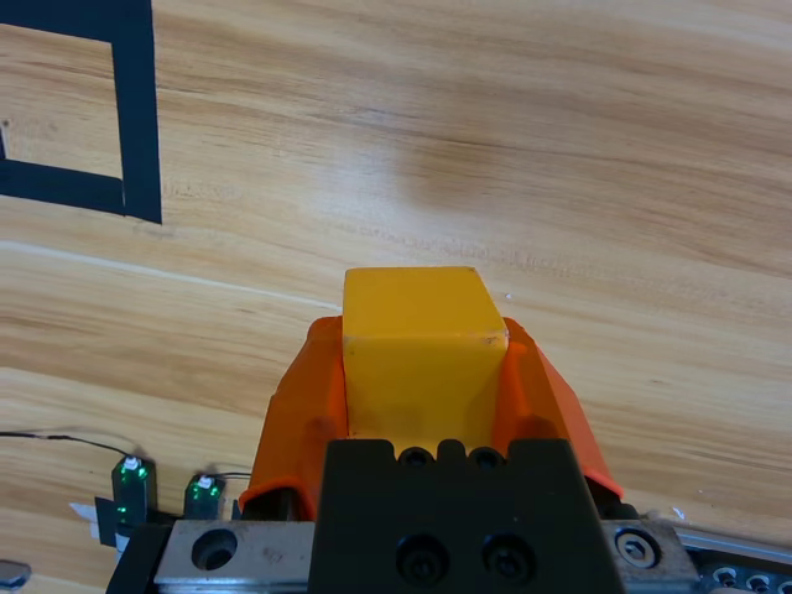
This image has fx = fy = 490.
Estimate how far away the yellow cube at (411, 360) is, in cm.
12.2
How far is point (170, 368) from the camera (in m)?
0.298
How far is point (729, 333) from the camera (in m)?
0.253
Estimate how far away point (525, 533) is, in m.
0.067
